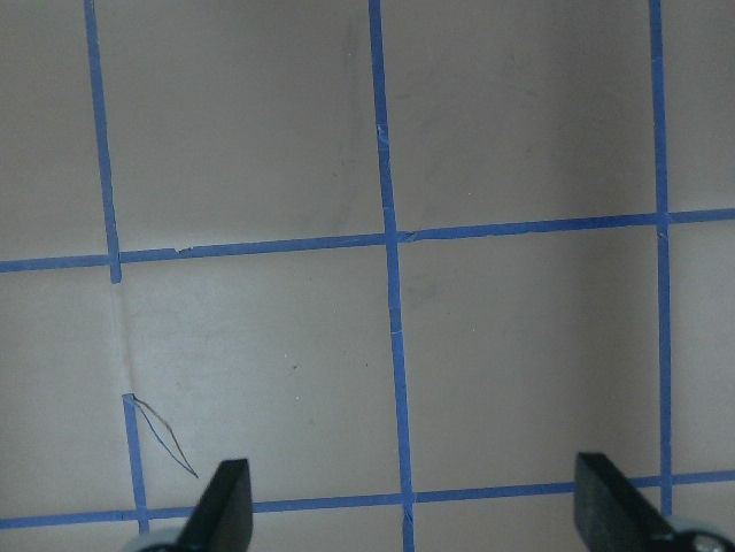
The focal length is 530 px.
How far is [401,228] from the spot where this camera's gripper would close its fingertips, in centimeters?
32.6

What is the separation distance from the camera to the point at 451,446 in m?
0.488

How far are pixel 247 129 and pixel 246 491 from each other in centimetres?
37.9

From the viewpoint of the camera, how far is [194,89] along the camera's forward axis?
0.461 metres

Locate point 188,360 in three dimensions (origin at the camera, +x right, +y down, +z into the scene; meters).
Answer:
(-0.163, 0.076, 0.483)

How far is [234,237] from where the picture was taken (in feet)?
1.549

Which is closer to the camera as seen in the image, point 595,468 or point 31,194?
point 595,468

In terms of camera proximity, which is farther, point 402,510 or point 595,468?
point 402,510

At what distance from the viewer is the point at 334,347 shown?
18.92 inches

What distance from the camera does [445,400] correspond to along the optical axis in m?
0.484

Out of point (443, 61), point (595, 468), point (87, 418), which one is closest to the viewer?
point (595, 468)

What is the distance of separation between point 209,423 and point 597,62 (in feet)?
1.533

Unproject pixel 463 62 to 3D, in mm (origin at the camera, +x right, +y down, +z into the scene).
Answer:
(80, -183, 457)

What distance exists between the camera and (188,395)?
1.593 feet

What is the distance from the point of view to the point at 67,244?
47.4 centimetres

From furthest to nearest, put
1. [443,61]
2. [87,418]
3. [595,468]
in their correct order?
[87,418] → [443,61] → [595,468]

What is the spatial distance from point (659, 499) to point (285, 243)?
0.417 metres

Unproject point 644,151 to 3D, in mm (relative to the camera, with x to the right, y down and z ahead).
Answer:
(238, -108, 463)

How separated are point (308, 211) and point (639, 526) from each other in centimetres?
39.1

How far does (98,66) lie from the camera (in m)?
0.459

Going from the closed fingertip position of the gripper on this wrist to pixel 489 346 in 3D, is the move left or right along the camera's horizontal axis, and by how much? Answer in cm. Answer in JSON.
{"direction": "right", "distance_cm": 9.6}

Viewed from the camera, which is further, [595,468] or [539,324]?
[539,324]

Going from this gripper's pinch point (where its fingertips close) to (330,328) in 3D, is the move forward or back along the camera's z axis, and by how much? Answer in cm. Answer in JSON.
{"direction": "forward", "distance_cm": 31.9}

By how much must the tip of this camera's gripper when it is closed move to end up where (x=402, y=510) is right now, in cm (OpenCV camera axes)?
(1.8, 15.9, 33.4)

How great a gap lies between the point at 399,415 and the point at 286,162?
247 mm

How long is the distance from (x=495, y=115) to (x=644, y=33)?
0.471 feet

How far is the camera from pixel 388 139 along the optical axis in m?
0.464
